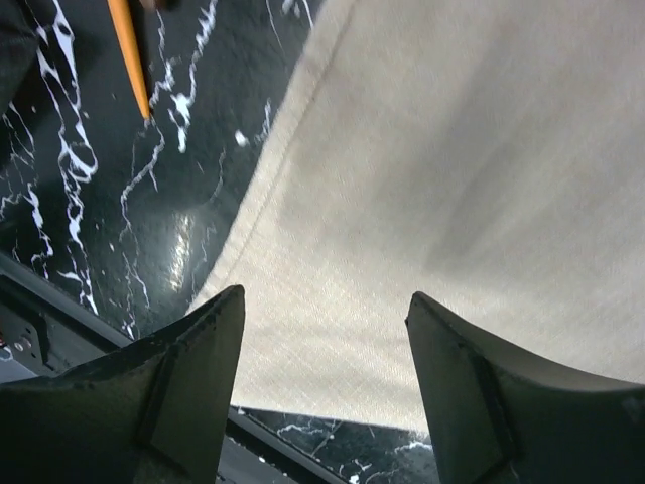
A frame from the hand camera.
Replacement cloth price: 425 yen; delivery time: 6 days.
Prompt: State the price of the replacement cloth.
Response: 425 yen

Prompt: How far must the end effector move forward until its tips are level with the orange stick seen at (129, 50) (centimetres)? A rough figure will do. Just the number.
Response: 9

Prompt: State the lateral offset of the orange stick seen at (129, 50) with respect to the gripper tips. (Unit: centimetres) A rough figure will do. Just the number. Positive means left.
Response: +8

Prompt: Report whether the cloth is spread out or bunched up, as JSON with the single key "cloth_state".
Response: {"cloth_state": "spread out"}

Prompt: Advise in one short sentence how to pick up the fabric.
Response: Pinch it at an edge or corner and lift it slowly.

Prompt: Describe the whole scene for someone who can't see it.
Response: A plain beige cloth lies on a glossy black surface with white marble-like veins. A tapered orange object pokes in at the top left, near a dark item at the left edge. Two dark gripper fingers reach in from the bottom of the view.

